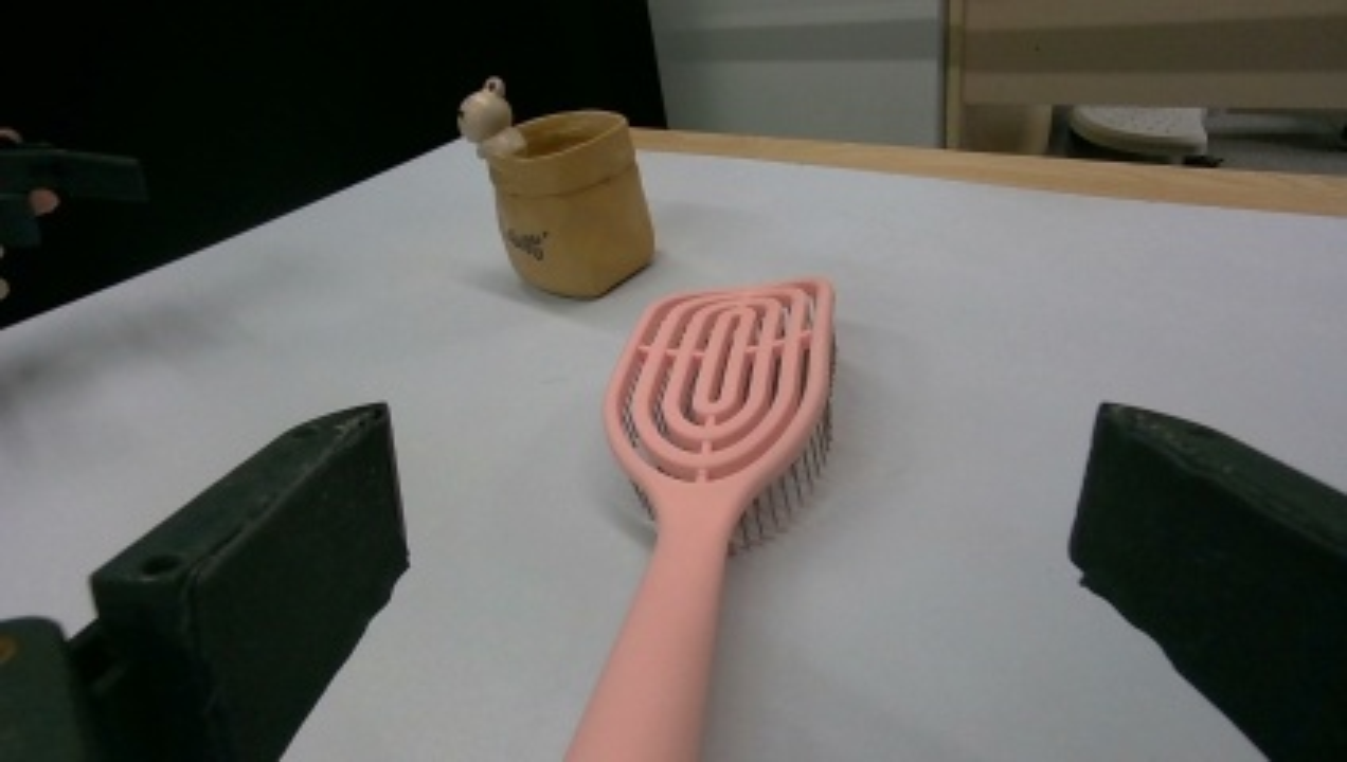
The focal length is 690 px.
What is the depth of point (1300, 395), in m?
0.21
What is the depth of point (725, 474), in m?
0.20
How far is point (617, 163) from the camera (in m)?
0.33
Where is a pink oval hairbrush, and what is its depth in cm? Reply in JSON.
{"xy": [716, 423], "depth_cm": 21.1}
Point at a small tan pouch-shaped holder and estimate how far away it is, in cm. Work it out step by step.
Pixel: (573, 214)
Opposite edges: (498, 223), (641, 190)
Size in the image = sqrt((641 - 498)^2 + (223 - 190)^2) = 147 px
True size: about 7.4 cm
Distance from the camera = focal length * true size / size in the image = 690 * 7.4 / 147 = 34.7 cm
